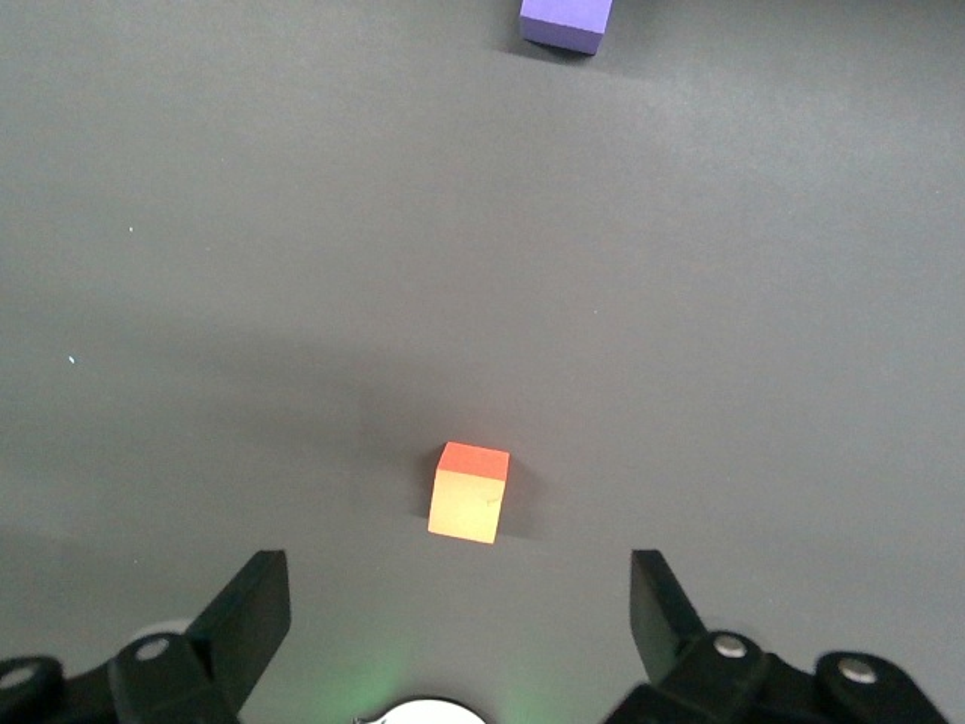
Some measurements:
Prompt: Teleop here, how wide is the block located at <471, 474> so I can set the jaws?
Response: 58 mm

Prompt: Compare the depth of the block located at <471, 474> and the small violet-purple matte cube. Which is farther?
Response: The block is deeper.

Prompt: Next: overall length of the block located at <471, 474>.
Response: Approximately 83 mm.

